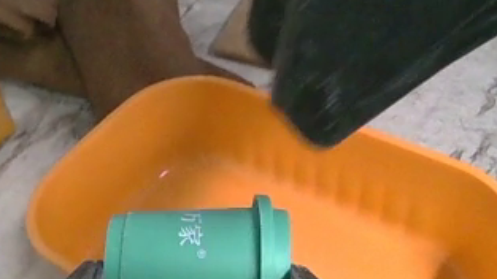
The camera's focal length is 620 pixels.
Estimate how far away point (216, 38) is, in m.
0.538
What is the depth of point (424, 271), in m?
0.357
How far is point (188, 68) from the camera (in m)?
0.427
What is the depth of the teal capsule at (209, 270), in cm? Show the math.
Real size ≈ 4.2 cm
Edge pixels: (104, 270), (289, 270)
Size in the image = 289 - 104 = 185 px
Distance = focal length * real size / size in the image = 620 * 4.2 / 185 = 14.1 cm
